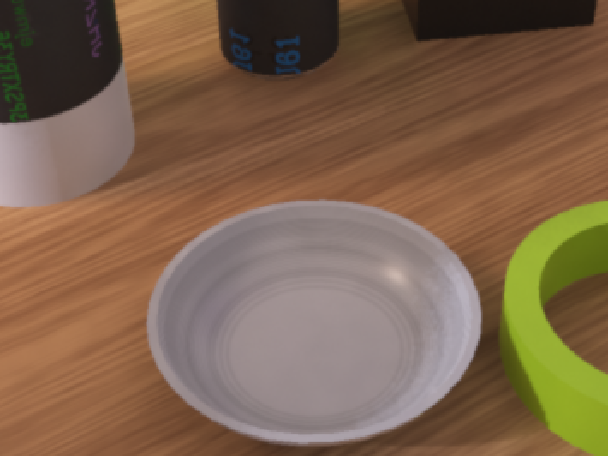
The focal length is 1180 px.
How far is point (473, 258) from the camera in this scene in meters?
0.424

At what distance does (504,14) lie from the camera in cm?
52.4

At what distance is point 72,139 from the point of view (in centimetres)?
43.9

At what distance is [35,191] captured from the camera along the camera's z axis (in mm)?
448

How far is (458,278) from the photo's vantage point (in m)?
0.386

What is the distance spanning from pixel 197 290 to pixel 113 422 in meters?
0.053

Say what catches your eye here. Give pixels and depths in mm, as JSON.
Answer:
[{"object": "bowl", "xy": [314, 323], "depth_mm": 397}]

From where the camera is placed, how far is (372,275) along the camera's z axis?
40.9 cm

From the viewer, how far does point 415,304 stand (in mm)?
397

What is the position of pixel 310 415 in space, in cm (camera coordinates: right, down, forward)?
(0.2, 5.8, 36.8)

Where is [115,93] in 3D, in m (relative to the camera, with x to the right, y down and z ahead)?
(-0.072, -0.051, 0.449)

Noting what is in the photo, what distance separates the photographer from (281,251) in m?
0.414
